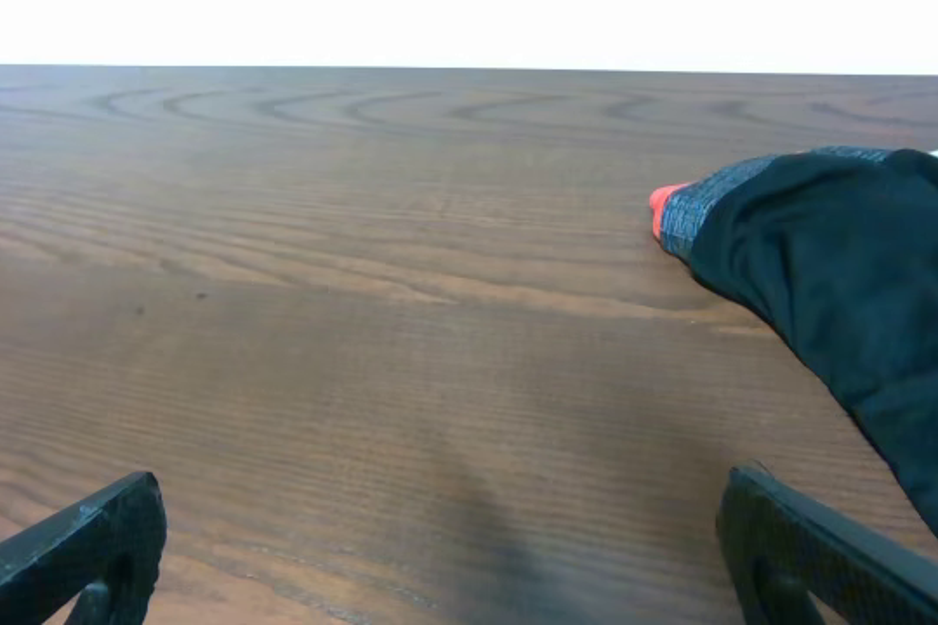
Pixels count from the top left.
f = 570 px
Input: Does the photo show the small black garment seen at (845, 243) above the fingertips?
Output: yes
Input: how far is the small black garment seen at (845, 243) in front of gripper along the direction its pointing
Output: 201 mm
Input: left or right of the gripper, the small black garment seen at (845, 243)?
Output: right
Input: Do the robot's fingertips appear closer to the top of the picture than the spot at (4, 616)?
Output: yes
